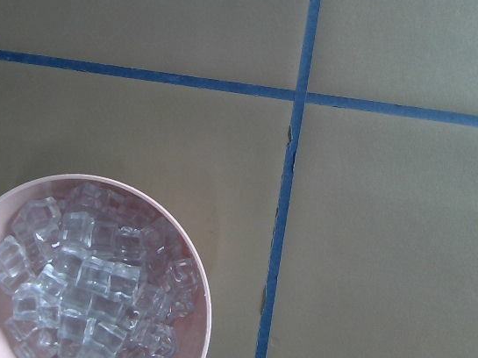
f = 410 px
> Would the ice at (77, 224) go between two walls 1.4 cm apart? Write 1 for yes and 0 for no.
0
